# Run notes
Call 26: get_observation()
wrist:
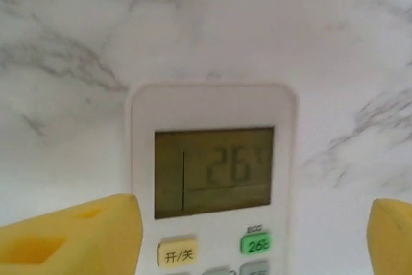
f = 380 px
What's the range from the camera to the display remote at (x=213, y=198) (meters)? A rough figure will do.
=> 0.12
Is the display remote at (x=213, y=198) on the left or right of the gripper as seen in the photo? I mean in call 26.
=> left
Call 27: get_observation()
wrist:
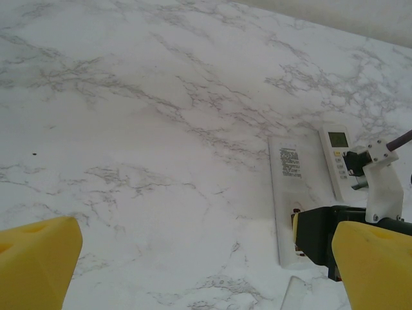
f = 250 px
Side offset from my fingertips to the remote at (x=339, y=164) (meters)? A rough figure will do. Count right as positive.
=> 0.21
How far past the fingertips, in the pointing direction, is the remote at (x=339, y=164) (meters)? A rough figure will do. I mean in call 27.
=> 0.28
